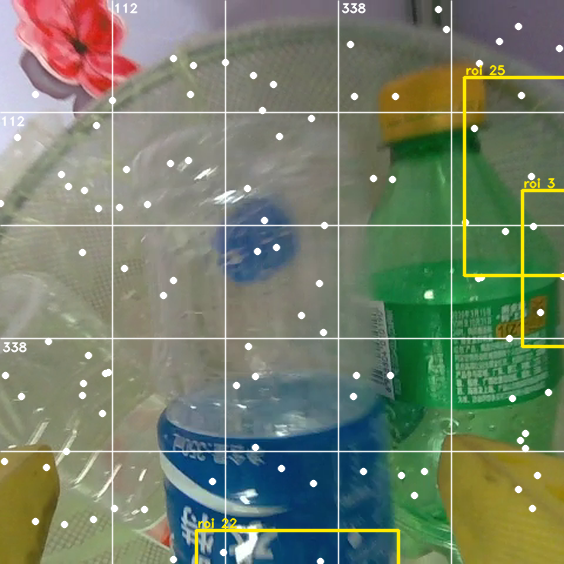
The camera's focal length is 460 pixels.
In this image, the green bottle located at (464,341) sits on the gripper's right.
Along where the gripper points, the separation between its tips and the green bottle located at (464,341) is 4.0cm.
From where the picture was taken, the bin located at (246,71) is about 19.5cm away.
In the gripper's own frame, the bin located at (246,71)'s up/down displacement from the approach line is 7.3cm up.
